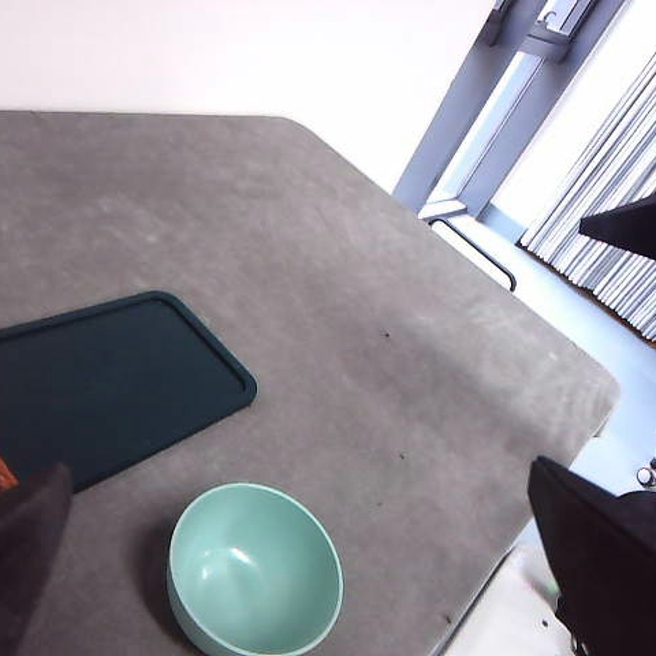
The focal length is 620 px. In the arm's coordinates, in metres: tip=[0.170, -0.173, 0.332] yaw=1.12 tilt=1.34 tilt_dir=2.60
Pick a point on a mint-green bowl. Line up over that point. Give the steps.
Mint-green bowl: at (254, 571)
Going straight down, the gripper lands: below the image
Offset right in the image ~ 0.076 m
Offset up in the image ~ 0.190 m
Image right, in the arm's axes = (cos(yaw), sin(yaw)) = (cos(1.12), sin(1.12)) = (0.436, 0.900)
Image up, in the arm's axes = (-sin(yaw), cos(yaw)) = (-0.900, 0.436)
Move = offset right * image right + offset up * image up = 0.076 * (0.436, 0.900) + 0.190 * (-0.900, 0.436) = (-0.138, 0.151) m
Target = tip + move = (0.170, -0.173) + (-0.138, 0.151) = (0.032, -0.022) m
Length of the move = sqrt((-0.138)**2 + 0.151**2) = 0.205 m
Lined up before moving (within 0.02 m)? 0.205 >= 0.02, so no
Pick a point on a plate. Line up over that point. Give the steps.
Plate: at (88, 383)
Going straight down, the gripper lands: below the image
Offset right in the image ~ -0.086 m
Offset up in the image ~ 0.324 m
Image right, in the arm's axes = (cos(yaw), sin(yaw)) = (cos(1.12), sin(1.12)) = (0.436, 0.900)
Image up, in the arm's axes = (-sin(yaw), cos(yaw)) = (-0.900, 0.436)
Move = offset right * image right + offset up * image up = -0.086 * (0.436, 0.900) + 0.324 * (-0.900, 0.436) = (-0.329, 0.064) m
Target = tip + move = (0.170, -0.173) + (-0.329, 0.064) = (-0.159, -0.109) m
Length of the move = sqrt((-0.329)**2 + 0.064**2) = 0.335 m
Lined up before moving (within 0.02 m)? 0.335 >= 0.02, so no
